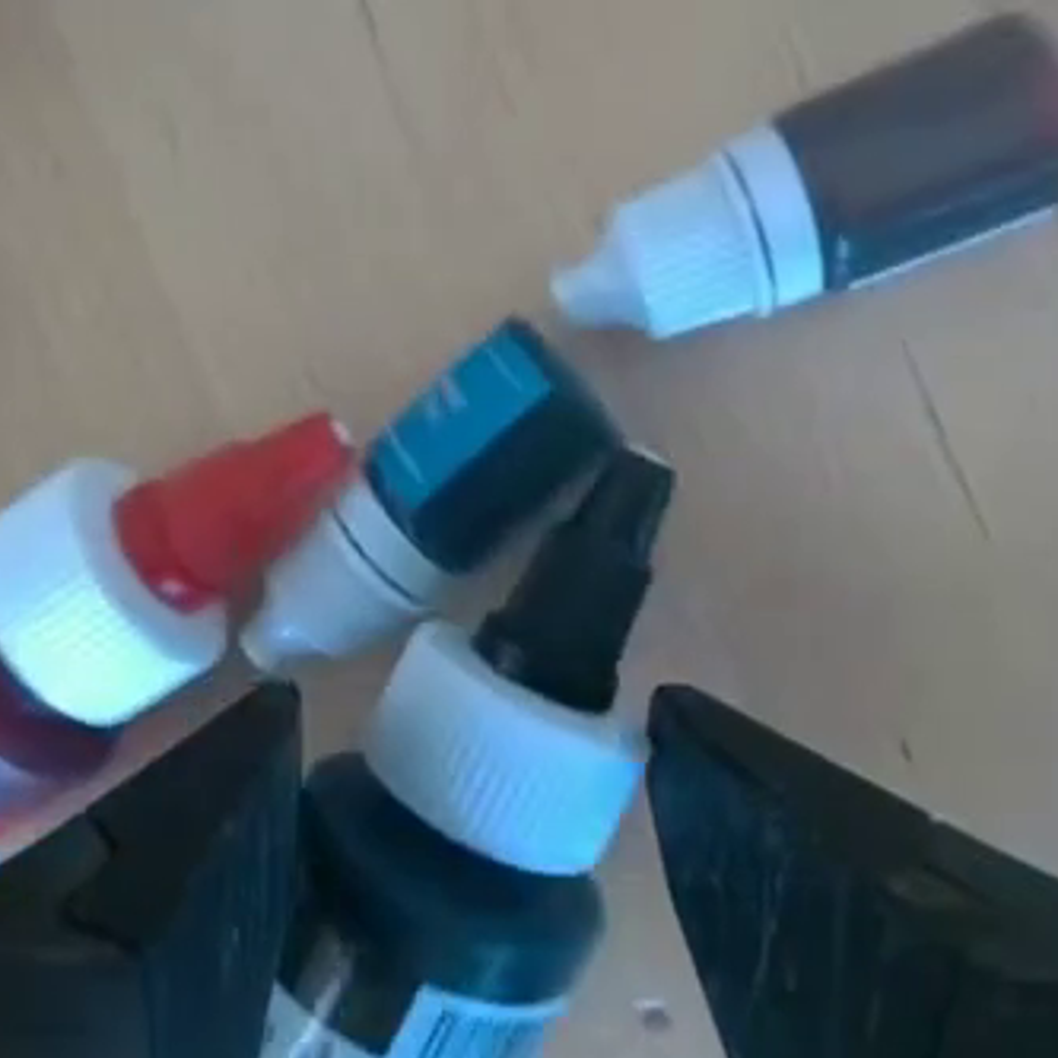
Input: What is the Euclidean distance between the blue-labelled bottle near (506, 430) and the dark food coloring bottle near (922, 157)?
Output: 4.5 centimeters
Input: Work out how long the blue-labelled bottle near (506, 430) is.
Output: 4.6 centimeters
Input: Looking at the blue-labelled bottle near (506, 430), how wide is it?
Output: 1.4 centimeters
